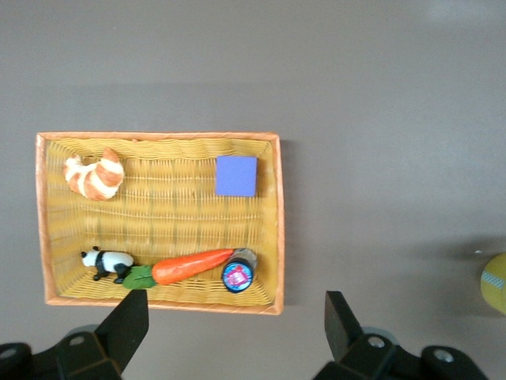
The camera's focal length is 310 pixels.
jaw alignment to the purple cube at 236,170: left: 20 mm, up: 70 mm
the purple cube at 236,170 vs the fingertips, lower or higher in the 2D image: higher
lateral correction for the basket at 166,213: left
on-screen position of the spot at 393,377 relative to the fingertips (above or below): below
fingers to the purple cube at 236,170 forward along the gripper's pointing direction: 310 mm
